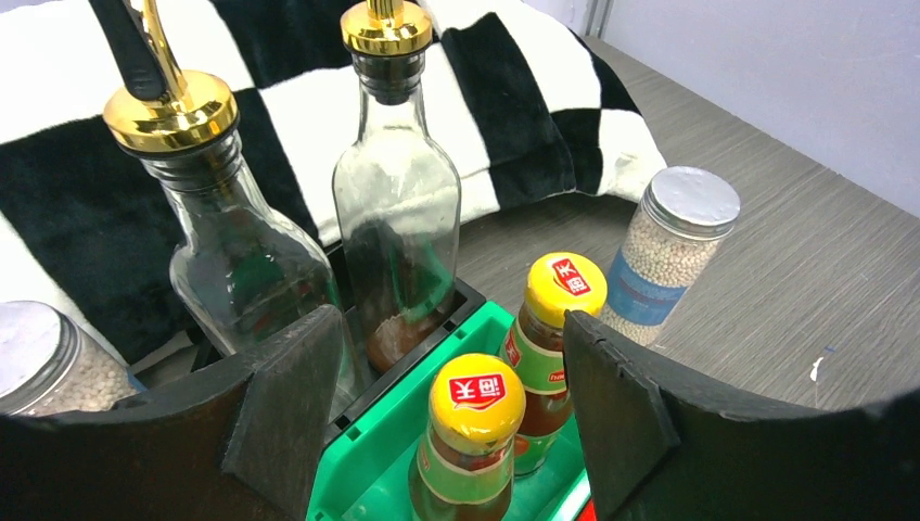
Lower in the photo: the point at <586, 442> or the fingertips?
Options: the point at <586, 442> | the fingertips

the point at <586, 442>

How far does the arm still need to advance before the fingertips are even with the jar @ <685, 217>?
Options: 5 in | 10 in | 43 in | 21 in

5 in

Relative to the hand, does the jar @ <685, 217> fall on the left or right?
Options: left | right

right

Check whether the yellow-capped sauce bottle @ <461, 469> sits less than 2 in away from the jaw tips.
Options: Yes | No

No

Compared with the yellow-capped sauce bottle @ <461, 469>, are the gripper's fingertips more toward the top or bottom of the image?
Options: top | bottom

top

